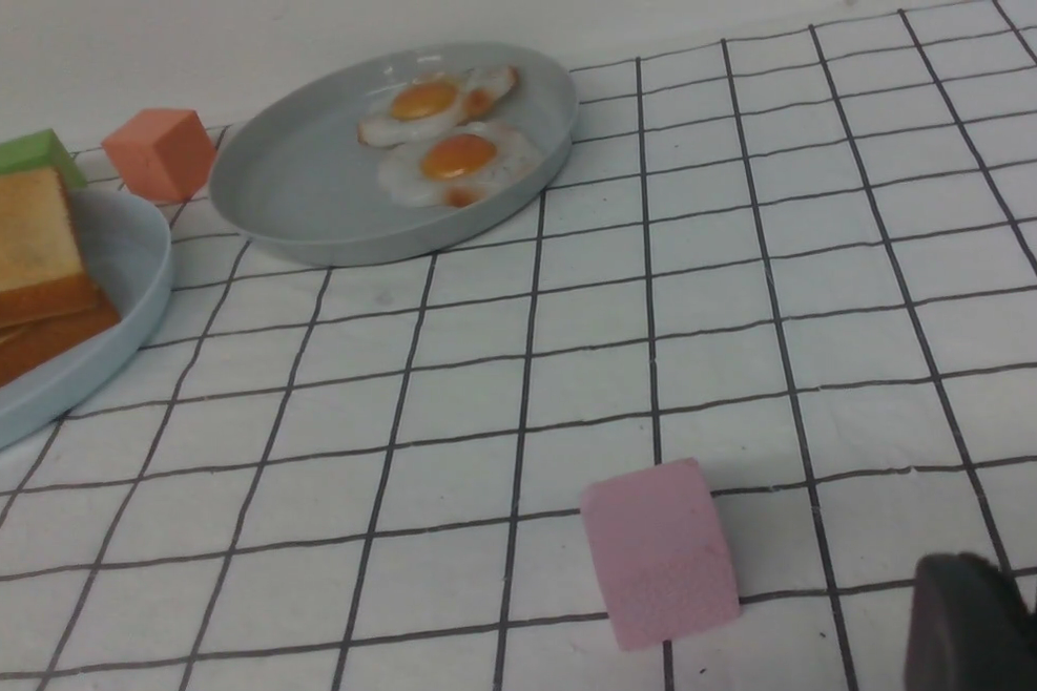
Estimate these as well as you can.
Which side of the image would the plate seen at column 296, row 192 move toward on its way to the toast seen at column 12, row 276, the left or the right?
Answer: Left
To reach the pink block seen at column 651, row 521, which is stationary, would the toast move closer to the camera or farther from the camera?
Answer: Closer
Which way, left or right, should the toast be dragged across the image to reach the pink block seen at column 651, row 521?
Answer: Right
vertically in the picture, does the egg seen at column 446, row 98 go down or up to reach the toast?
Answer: Down
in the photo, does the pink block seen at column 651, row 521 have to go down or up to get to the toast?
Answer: Up
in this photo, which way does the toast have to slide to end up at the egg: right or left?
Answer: Right
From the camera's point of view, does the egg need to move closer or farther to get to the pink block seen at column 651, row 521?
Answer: Closer
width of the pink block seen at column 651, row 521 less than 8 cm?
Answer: Yes
